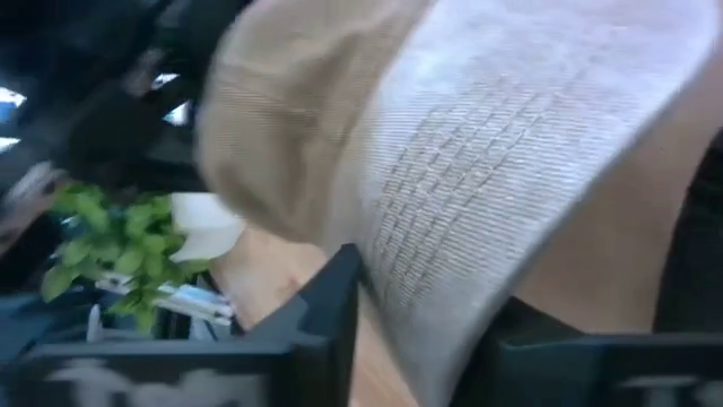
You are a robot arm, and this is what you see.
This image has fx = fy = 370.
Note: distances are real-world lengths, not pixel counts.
how far away is the point at 250,181 from the point at 374,239

My estimate is 5.7 cm.

How far is the point at 196,71 to the point at 188,292?

Roughly 31.5 cm.

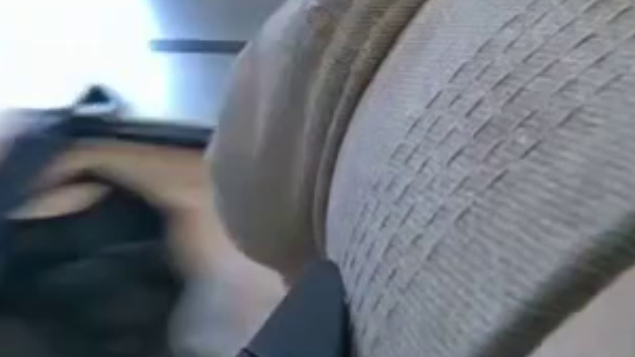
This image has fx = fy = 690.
how far away is the point at 591,205 from the point at 323,326

My estimate is 3.3 cm.

How far is the point at 100,300 to the point at 368,222?

Roughly 56.7 cm.

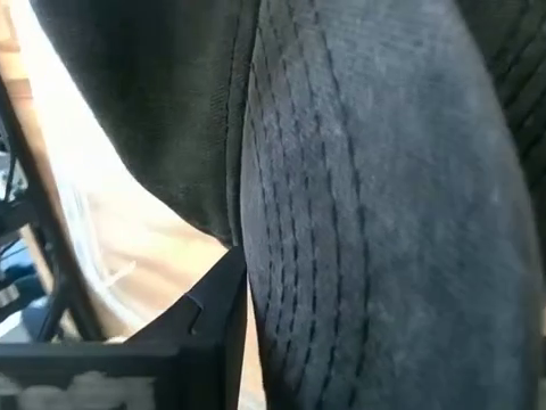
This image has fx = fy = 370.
how far away is the point at 234,303 from the point at 87,136

My estimate is 38.7 cm.

How far is the point at 96,339 to the point at 149,319?

Roughly 19.2 cm.

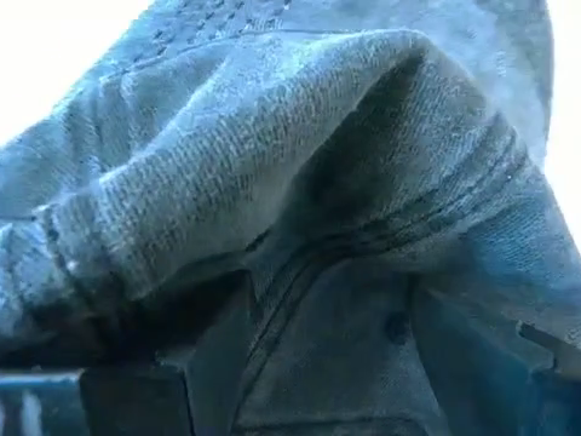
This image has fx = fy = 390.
how far away is the point at 316,66 from the point at 203,251

My estimate is 4.0 cm.

How far is the point at 487,237 to the point at 5,194?

Roughly 10.3 cm.

